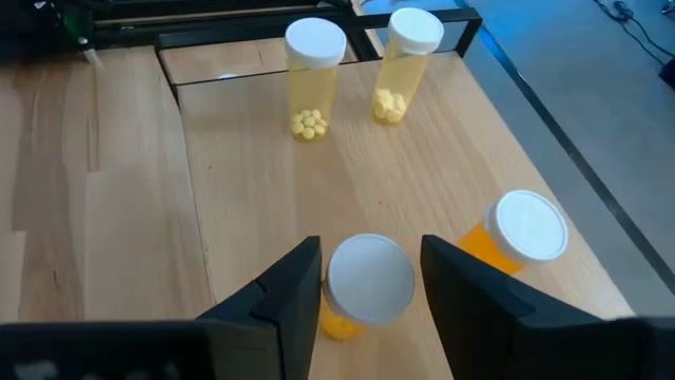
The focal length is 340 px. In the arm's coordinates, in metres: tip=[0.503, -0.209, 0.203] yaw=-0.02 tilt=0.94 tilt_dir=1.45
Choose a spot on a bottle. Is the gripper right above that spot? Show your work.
Bottle: at (416, 26)
Where the gripper would land: (377, 248)
Error right in the image: about 0.021 m
Error up in the image: about 0.109 m
Image right, in the arm's axes = (cos(yaw), sin(yaw)) = (cos(-0.02), sin(-0.02)) = (1.000, -0.020)
Image up, in the arm's axes = (-sin(yaw), cos(yaw)) = (0.020, 1.000)
Move = error right * image right + error up * image up = 0.021 * (1.000, -0.020) + 0.109 * (0.020, 1.000) = (0.023, 0.109) m
Goal = tip + move = (0.503, -0.209) + (0.023, 0.109) = (0.526, -0.100) m
Distance to move = sqrt(0.023^2 + 0.109^2) = 0.111 m
Lined up (within 0.02 m)? 0.111 >= 0.02, so no
